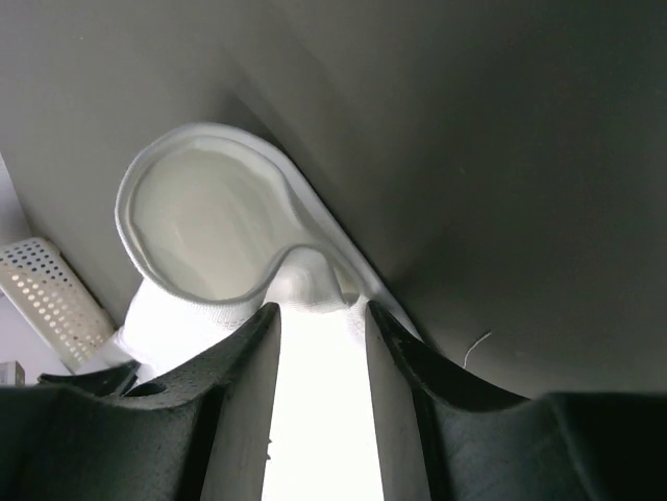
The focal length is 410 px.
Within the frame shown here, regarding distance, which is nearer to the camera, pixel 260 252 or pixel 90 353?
pixel 260 252

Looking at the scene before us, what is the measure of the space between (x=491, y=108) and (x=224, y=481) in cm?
8.8

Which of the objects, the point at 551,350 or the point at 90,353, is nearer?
the point at 551,350

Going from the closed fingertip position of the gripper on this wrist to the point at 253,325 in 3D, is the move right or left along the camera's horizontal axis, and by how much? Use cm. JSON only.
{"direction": "left", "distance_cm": 1.9}

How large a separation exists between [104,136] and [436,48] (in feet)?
0.715

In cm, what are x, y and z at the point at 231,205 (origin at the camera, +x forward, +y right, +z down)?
(14.2, -3.5, -1.7)

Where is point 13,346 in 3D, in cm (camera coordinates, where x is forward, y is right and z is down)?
(82.3, -65.4, 18.7)

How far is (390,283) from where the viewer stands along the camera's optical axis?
13.7 cm

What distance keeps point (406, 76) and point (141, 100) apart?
5.54 inches

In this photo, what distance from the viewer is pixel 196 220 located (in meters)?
0.139

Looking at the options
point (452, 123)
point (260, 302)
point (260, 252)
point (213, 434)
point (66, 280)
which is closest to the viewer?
point (213, 434)

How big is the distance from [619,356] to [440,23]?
0.281 ft

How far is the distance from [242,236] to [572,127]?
0.352ft

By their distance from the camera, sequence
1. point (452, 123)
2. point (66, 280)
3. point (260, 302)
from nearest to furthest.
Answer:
point (452, 123), point (260, 302), point (66, 280)

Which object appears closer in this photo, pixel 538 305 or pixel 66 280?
pixel 538 305

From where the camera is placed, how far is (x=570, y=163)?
8.0 centimetres

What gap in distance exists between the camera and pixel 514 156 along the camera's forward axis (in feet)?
0.285

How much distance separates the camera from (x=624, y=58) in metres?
0.066

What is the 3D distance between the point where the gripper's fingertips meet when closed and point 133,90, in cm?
13.2

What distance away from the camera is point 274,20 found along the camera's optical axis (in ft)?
0.359

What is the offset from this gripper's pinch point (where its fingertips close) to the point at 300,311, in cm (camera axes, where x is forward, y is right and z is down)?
(0.1, -0.8, 0.1)

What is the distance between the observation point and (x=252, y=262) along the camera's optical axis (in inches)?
6.03

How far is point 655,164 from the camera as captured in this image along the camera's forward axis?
71 millimetres

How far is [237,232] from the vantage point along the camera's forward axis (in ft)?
0.482

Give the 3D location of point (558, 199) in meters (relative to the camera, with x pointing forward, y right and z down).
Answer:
(0.086, 0.047, -0.011)

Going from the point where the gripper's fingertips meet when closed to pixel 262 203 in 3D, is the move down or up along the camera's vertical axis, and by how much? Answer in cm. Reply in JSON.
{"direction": "up", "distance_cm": 3.7}

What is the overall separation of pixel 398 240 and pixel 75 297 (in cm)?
61.2
